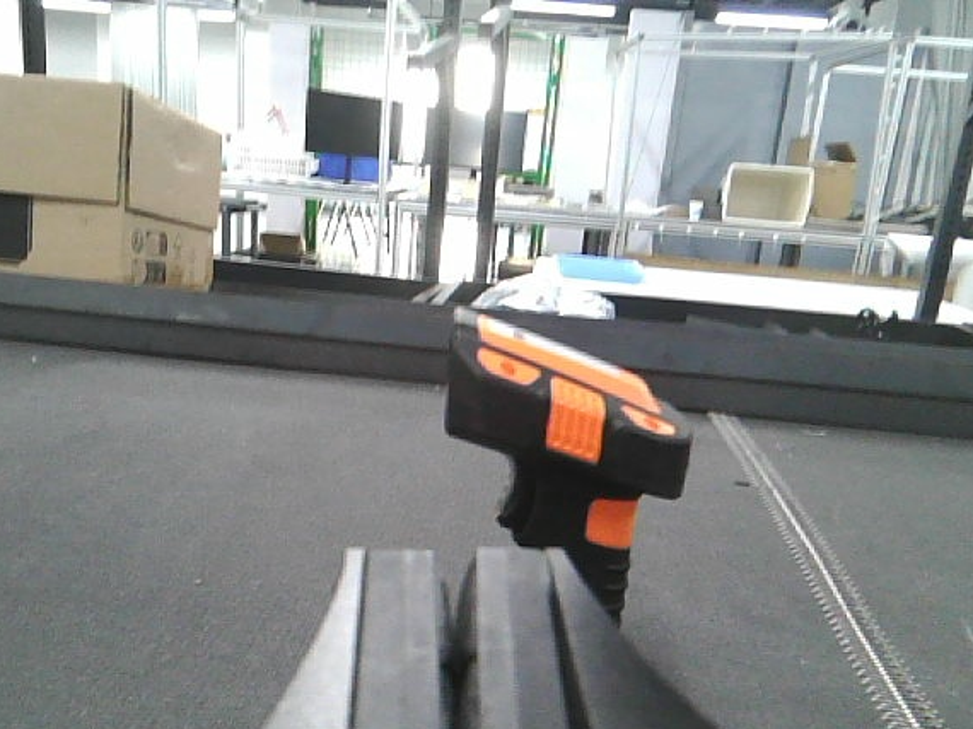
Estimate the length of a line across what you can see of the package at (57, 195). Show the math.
Real size ≈ 22.1 cm
Endpoints: (50, 274), (69, 81)
Size in pixels = √((69 − 50)² + (274 − 81)²) = 194 px
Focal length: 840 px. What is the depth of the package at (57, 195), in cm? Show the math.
Depth = focal length × real size / size in pixels = 840 × 22.1 / 194 = 95.7 cm
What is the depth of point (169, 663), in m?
0.411
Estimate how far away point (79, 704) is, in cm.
37.7
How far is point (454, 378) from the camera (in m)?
0.303
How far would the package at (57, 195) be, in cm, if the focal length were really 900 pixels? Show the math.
Depth = focal length × real size / size in pixels = 900 × 22.1 / 194 = 102.5 cm
